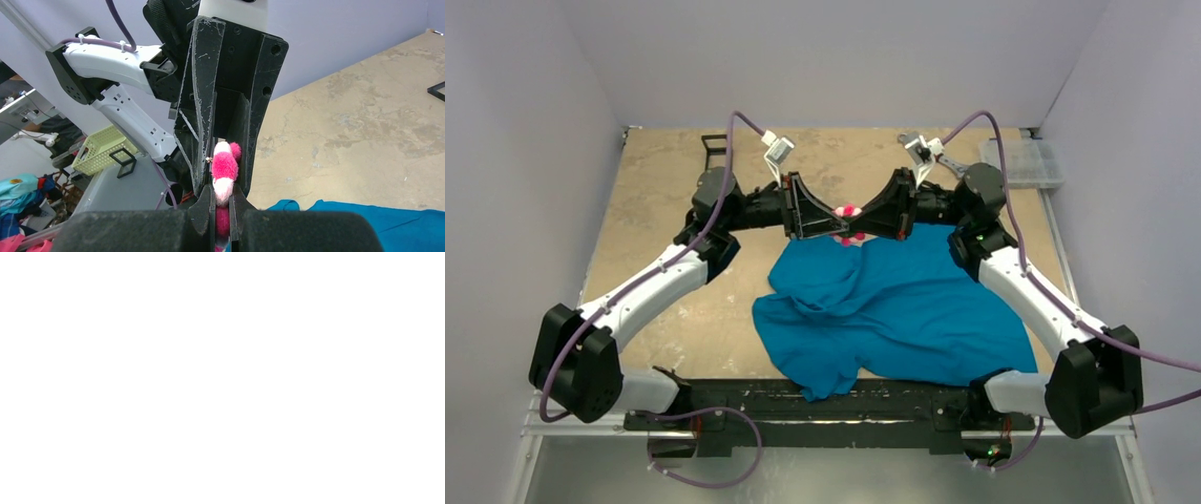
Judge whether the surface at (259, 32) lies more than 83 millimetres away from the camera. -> Yes
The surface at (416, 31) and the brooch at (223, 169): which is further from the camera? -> The surface at (416, 31)
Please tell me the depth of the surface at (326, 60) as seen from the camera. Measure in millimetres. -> 736 millimetres
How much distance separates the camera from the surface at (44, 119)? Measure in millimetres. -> 1143 millimetres
